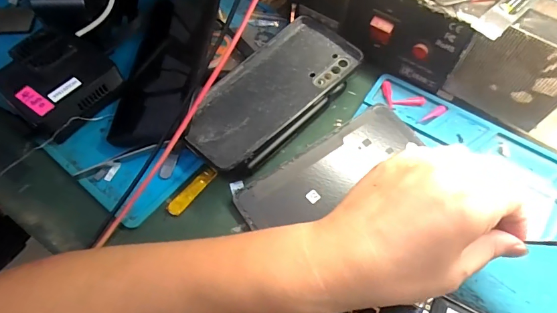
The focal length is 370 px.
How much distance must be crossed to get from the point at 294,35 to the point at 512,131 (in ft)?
0.672

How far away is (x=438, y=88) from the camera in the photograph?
0.327 meters

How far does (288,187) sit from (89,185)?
6.08 inches

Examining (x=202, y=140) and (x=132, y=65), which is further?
(x=132, y=65)

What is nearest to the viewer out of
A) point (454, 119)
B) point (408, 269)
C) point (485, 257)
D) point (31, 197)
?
point (408, 269)

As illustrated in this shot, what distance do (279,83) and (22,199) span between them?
220 millimetres

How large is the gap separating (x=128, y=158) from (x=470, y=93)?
292mm

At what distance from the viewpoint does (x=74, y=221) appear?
0.276m

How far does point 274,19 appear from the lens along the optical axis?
38.4 cm

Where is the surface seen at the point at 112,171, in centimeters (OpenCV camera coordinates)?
(-13.2, 1.2, 29.7)

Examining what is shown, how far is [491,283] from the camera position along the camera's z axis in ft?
0.850

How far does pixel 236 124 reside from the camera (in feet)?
0.983

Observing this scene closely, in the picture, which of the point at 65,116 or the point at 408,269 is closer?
the point at 408,269

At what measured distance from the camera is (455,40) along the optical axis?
0.282 metres

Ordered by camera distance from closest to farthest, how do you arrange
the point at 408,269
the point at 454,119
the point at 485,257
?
the point at 408,269 → the point at 485,257 → the point at 454,119

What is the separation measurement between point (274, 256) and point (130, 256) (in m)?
0.085

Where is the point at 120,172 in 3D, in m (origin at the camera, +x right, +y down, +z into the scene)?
(-0.127, 0.013, 0.299)

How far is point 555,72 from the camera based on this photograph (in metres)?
0.279

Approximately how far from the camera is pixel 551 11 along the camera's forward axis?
401 millimetres

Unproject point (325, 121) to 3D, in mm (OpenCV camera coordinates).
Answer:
(41, -31, 328)

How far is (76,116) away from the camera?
0.990 ft

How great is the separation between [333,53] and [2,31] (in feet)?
1.068
